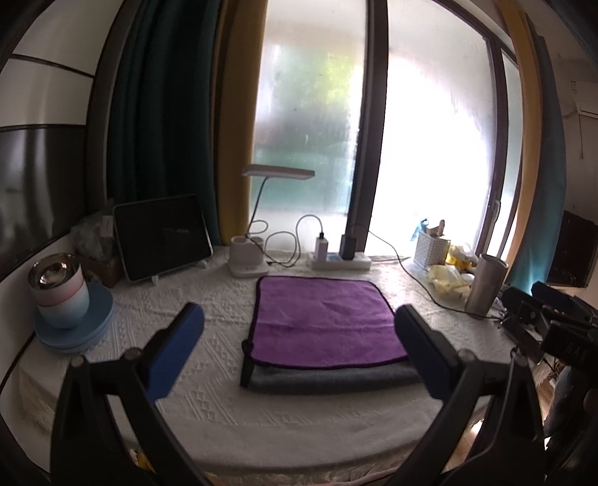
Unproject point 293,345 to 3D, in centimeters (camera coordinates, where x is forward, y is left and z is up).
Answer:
(35.3, 0.6, -17.0)

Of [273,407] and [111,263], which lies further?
[111,263]

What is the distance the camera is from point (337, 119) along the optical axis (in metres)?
0.712

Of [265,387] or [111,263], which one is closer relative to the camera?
[265,387]

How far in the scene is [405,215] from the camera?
2.825ft

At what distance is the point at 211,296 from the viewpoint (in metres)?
0.456

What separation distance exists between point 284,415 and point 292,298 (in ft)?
0.895

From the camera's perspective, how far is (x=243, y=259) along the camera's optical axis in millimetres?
583

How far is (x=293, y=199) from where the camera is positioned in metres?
0.805

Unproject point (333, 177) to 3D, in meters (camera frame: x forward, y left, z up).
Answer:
(0.793, -0.133, 0.233)

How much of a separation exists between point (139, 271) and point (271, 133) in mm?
580

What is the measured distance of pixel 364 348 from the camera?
13.98 inches

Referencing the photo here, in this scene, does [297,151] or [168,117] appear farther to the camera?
[297,151]

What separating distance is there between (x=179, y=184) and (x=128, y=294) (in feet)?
1.124

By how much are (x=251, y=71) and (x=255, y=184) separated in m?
0.374

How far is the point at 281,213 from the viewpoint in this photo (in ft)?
2.682

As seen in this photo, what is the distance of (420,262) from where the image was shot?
0.706 m

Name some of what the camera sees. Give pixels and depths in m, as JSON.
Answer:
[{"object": "tablet", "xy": [160, 239], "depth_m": 0.481}, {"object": "purple towel", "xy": [321, 317], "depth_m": 0.433}, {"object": "white tablecloth", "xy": [209, 337], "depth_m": 0.345}]
